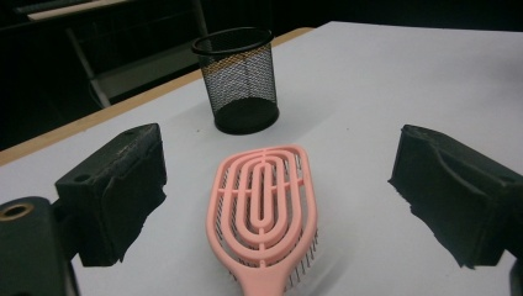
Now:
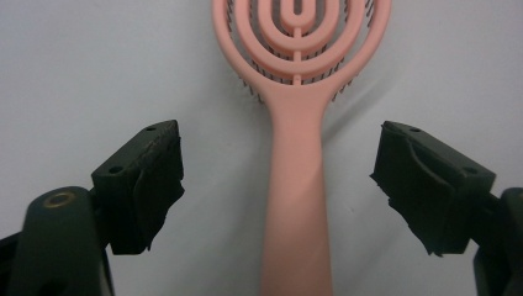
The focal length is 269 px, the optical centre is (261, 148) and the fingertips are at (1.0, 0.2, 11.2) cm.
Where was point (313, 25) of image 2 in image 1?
[271, 225]
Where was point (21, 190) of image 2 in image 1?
out of view
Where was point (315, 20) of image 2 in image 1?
[272, 222]
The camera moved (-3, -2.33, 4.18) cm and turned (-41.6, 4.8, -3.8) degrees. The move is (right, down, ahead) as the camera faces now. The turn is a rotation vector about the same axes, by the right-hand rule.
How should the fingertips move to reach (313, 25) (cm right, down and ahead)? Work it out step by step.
In image 1: (271, 225)
Lens distortion: small
Corrected for the turn = (271, 225) rotated by (41.6, -4.8, 3.8) degrees = (249, 19)
Parallax in x = 249 − 313 = -64 px
Pixels from centre = 249 − 261 = -12 px
Depth = (focal length × move right − pixels from centre × move ahead) / parallax = (269 × (-3) − (-12) × 4.18) / (-64) = (-807 − (-50.16)) / (-64) = -756.84 / (-64) = 11.8 cm
Right of the camera = (x − centre x) × depth / focal length = (313 − 261) × 11.8 / 269 = 2.3 cm
Down from the camera = (y − centre y) × depth / focal length = (25 − 148) × 11.8 / 269 = -5.4 cm
From the fingertips = (right, down, depth) − fingertips = (2.3, -5.4, 11.8) − (1.0, 0.2, 11.2) = (1.3, -5.6, 0.6) cm
Between the fingers? no
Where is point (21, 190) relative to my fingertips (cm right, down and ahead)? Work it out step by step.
In image 1: out of view, so can't triangulate
Depth ≈ 13.2 cm
Right of the camera = (x − centre x) × depth / focal length = (21 − 261) × 13.2 / 269 = -11.8 cm
Down from the camera = (y − centre y) × depth / focal length = (190 − 148) × 13.2 / 269 = 2.1 cm
From the fingertips = (right, down, depth) − fingertips = (-11.8, 2.1, 13.2) − (1.0, 0.2, 11.2) = (-12.8, 1.9, 2.0) cm
Between the fingers? no
